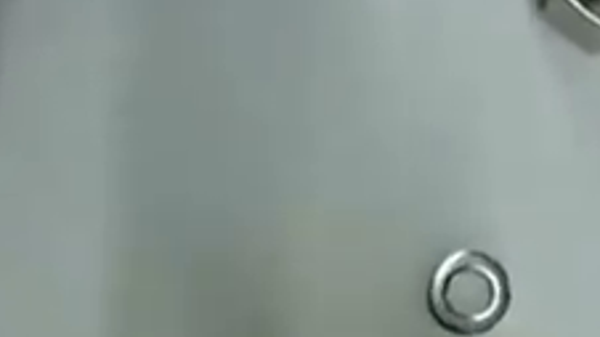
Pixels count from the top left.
1. Before the grasp: does the small washer at (468, 271) fit within a 2 inches grip aperture? Return a boolean.
true
